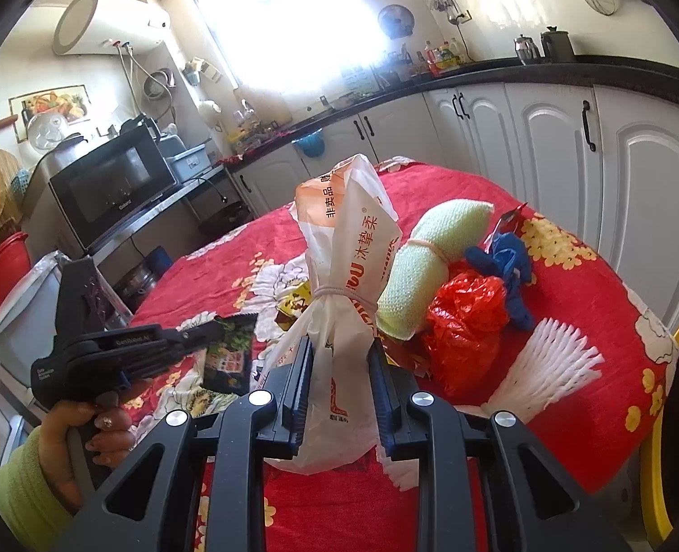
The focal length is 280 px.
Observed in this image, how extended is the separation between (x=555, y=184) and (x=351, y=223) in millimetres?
884

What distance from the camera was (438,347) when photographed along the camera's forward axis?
15.2 centimetres

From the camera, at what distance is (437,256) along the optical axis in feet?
0.65

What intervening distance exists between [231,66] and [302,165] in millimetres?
1172

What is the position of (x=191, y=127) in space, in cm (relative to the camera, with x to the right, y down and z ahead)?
(-104.1, -104.0, 152.7)

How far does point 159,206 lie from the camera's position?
33.44 inches

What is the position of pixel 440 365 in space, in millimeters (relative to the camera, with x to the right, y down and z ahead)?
(59, 52, 147)

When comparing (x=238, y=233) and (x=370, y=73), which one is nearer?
(x=238, y=233)

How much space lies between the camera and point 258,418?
7.0 centimetres

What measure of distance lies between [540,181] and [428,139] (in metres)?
0.93

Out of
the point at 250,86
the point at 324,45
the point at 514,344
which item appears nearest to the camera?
the point at 514,344

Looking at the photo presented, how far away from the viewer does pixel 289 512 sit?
13.4cm

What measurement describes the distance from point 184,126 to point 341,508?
213.3cm

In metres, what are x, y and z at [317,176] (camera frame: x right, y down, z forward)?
(-0.135, -0.594, 1.578)

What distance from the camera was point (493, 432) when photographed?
0.202 feet

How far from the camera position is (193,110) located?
1474 millimetres

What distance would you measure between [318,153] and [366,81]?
0.86 m

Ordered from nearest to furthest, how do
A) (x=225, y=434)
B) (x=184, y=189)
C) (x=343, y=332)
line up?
(x=225, y=434) < (x=343, y=332) < (x=184, y=189)

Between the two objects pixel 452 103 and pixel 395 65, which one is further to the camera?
pixel 395 65

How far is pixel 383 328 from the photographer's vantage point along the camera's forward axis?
0.20 m

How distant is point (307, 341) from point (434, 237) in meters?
0.14

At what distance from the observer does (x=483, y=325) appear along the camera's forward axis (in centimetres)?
13.9

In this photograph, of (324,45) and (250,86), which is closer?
(324,45)
